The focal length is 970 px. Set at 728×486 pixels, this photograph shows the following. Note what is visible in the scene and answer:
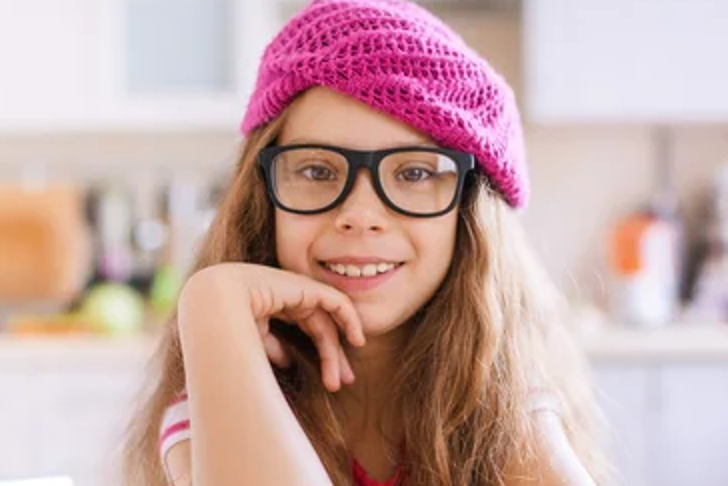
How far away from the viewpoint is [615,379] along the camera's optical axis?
6.58 ft

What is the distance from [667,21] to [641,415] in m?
0.94

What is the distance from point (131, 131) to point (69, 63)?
0.28 metres

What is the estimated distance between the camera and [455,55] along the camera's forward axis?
0.89 m

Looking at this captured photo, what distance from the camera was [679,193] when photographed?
8.38 feet

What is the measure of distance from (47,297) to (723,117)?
1730 mm

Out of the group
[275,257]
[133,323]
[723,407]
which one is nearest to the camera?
[275,257]

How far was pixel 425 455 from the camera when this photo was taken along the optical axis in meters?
0.90

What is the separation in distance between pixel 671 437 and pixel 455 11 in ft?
3.99

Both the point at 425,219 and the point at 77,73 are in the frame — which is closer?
the point at 425,219

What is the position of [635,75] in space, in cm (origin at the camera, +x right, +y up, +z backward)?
(64, 40, -230)

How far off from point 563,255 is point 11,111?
142 centimetres

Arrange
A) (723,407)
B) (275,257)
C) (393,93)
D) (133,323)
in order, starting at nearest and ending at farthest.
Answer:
(393,93) → (275,257) → (723,407) → (133,323)

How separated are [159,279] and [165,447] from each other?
5.27 feet

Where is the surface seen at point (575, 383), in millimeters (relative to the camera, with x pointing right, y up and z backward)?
(248, -165, -1133)

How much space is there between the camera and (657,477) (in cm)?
200

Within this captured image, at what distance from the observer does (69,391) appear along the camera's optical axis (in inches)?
80.7

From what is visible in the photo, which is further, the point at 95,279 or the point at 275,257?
the point at 95,279

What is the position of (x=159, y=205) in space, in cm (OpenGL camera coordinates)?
(-53, 10, -256)

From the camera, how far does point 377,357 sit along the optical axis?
1.00 m

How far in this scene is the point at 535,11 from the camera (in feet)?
7.60

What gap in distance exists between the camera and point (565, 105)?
7.59 feet

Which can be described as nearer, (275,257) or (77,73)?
(275,257)
